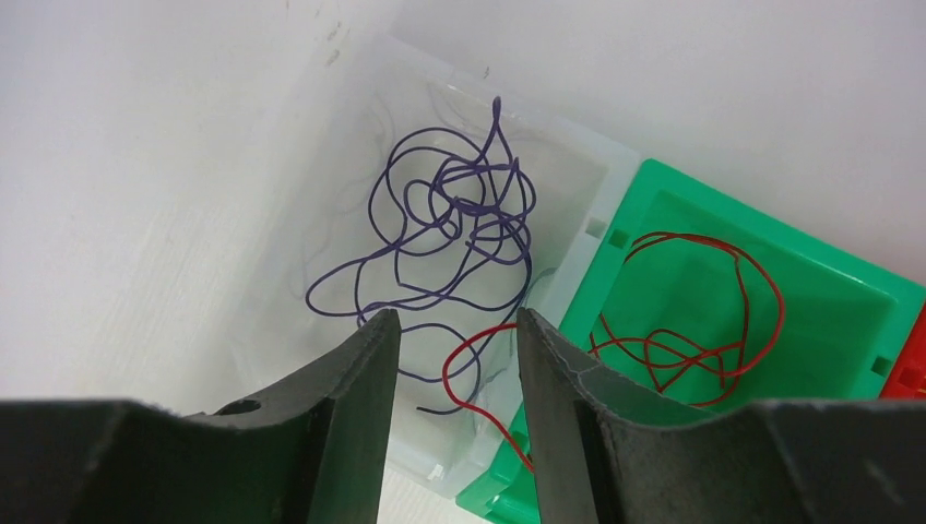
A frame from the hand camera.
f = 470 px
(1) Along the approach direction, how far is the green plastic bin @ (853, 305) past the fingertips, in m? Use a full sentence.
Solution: Depth-wise, along the approach, the green plastic bin @ (853, 305) lies in front of the fingers by 0.029 meters.
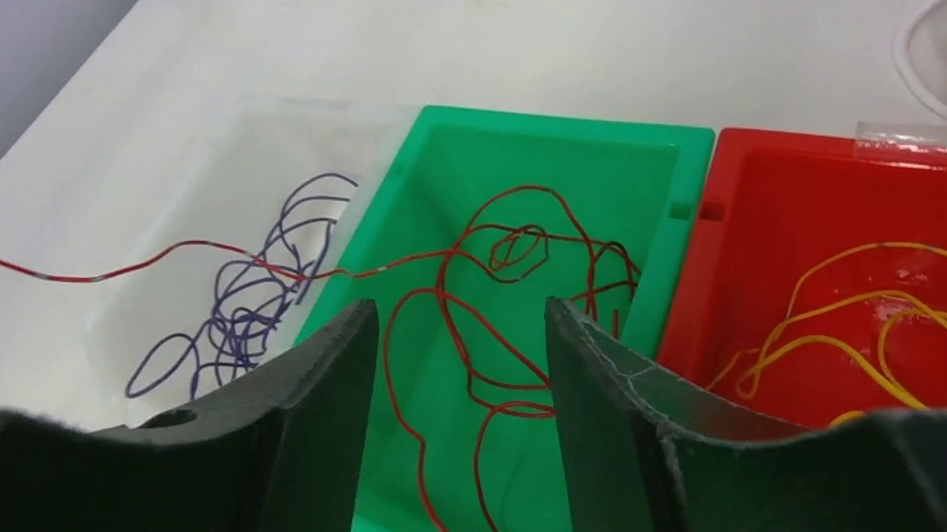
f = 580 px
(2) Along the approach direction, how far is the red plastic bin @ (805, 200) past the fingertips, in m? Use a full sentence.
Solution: Depth-wise, along the approach, the red plastic bin @ (805, 200) lies in front of the fingers by 0.049 meters.
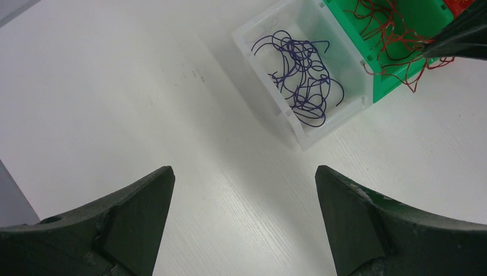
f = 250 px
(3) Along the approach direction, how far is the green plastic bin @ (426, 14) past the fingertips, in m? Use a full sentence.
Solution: Depth-wise, along the approach, the green plastic bin @ (426, 14) lies in front of the fingers by 0.248 meters.
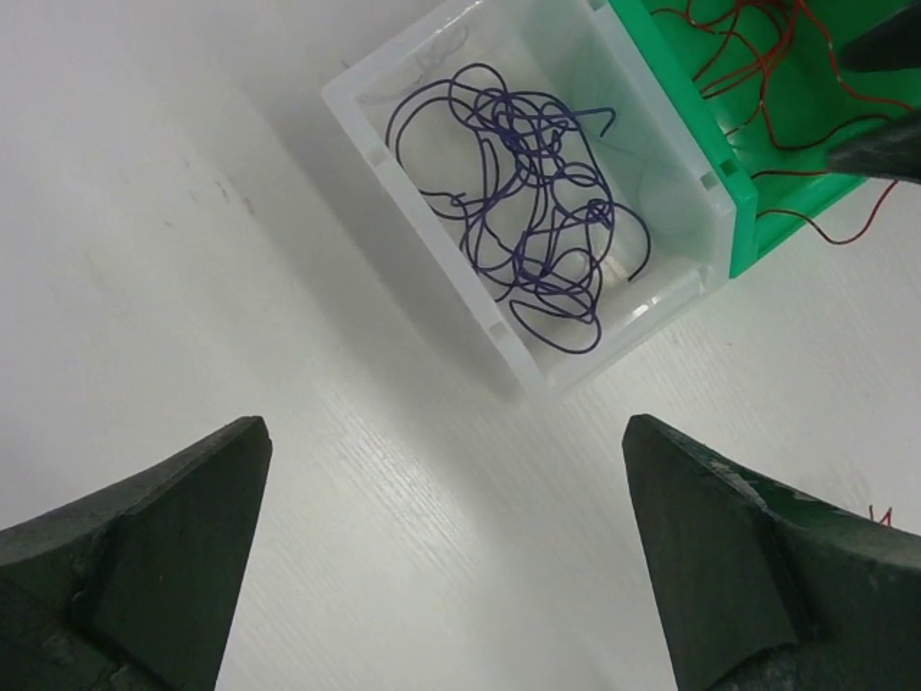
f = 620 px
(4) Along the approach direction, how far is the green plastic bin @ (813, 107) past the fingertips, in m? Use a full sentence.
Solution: Depth-wise, along the approach, the green plastic bin @ (813, 107) lies in front of the fingers by 0.236 meters.
